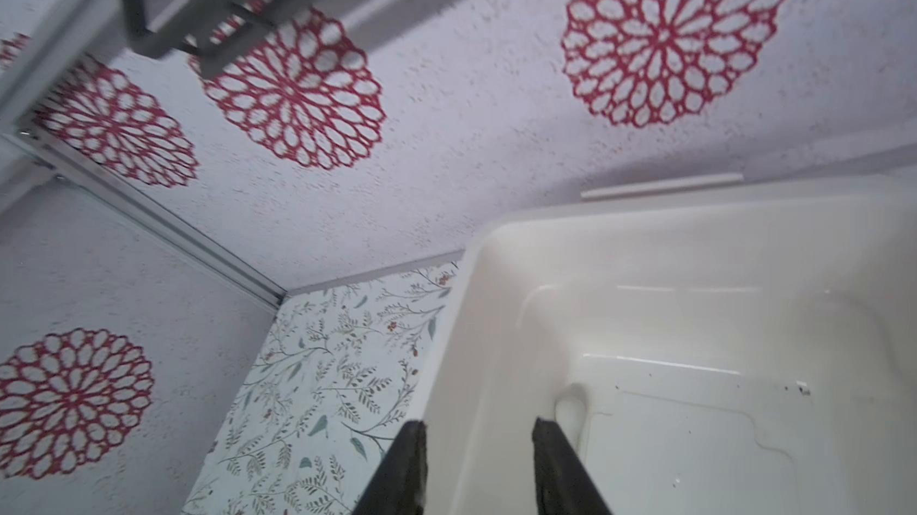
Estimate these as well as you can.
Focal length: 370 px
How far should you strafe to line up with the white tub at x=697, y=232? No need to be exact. 5 in to the right
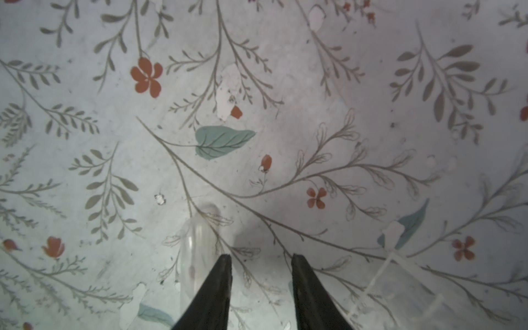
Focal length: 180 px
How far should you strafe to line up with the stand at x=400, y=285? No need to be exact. 3 in to the right
